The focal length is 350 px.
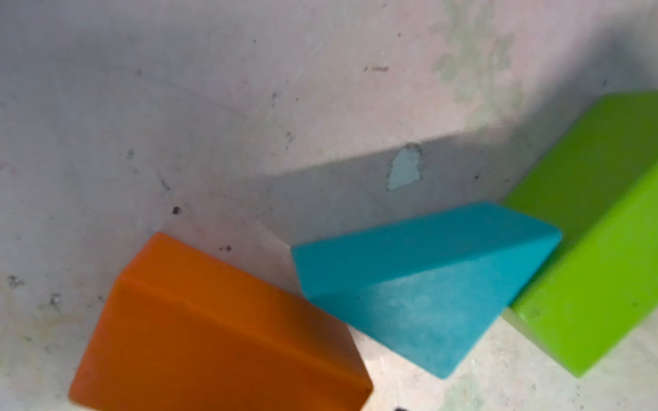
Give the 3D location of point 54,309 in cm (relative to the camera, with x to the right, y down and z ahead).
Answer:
(-7.2, 2.6, 8.7)

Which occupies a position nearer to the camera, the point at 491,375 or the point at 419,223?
the point at 419,223

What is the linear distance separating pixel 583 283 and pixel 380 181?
0.159 ft

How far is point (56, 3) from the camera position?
7.1 centimetres

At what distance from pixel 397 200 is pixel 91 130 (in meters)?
0.077

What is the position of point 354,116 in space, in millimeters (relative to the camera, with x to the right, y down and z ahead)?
(6, -21, 89)

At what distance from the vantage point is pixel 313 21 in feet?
0.267

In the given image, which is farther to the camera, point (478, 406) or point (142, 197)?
point (478, 406)

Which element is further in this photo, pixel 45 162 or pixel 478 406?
pixel 478 406

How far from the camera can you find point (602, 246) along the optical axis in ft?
0.256

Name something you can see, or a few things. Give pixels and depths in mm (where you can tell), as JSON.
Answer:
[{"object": "orange block", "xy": [221, 358]}, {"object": "teal triangle", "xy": [423, 281]}, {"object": "green block", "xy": [641, 228], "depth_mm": 78}]

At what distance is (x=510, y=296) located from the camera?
7.9cm

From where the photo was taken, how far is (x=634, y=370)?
0.131 m

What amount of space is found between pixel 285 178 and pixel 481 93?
0.177 ft

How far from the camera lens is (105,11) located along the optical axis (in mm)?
73

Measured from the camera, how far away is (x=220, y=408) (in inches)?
2.71

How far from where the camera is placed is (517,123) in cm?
9.8

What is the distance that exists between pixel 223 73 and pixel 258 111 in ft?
0.037
